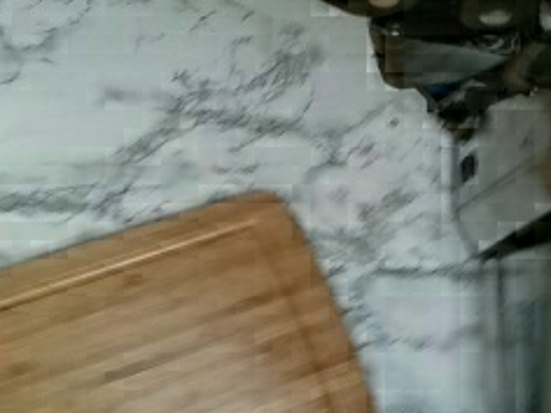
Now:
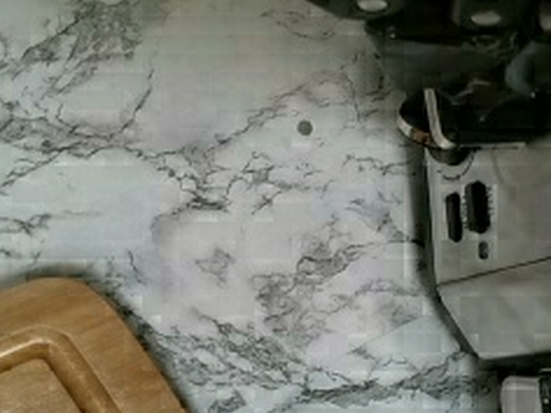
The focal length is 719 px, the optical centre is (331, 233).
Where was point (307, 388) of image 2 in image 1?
[381, 267]
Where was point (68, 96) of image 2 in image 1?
[271, 103]
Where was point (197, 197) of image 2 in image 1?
[331, 159]
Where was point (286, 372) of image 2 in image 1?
[369, 257]
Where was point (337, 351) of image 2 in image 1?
[400, 249]
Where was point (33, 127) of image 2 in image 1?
[254, 119]
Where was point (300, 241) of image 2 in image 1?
[385, 186]
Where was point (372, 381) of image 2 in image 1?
[418, 267]
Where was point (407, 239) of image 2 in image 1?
[446, 191]
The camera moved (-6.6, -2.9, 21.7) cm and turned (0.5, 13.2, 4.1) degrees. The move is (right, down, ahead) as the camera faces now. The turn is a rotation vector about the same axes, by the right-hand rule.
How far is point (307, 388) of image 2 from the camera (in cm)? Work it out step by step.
In image 1: (381, 267)
Lens distortion: small
Corrected for the turn = (381, 267) rotated by (-0.5, -13.2, -4.1) degrees = (217, 276)
Parallax in y = 276 - 388 = -112 px
Pixels from centre = 276 - 233 = 43 px
Depth = (focal length * move down - pixels from centre * move ahead) / parallax = (719 * (-2.9) - 43 * 21.7) / (-112) = (-2085.1 - 933.1) / (-112) = -3018.2 / (-112) = 26.9 cm
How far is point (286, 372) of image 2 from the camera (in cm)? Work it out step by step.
In image 1: (369, 257)
Lens distortion: small
Corrected for the turn = (369, 257) rotated by (-0.5, -13.2, -4.1) degrees = (204, 267)
Parallax in y = 267 - 372 = -105 px
Pixels from centre = 267 - 233 = 34 px
Depth = (focal length * move down - pixels from centre * move ahead) / parallax = (719 * (-2.9) - 34 * 21.7) / (-105) = (-2085.1 - 737.8) / (-105) = -2822.9 / (-105) = 26.9 cm
